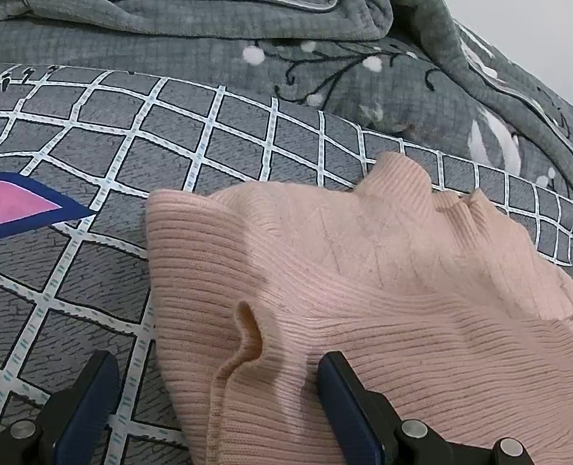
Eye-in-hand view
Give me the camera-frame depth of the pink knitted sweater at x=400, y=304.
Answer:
15.2 cm.
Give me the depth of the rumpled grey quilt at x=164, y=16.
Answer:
26.1 cm.
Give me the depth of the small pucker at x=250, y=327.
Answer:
9.3 cm.
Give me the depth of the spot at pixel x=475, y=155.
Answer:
33.6 cm.
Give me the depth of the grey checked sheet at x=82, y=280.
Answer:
12.5 cm.
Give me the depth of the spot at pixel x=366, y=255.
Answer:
18.3 cm.
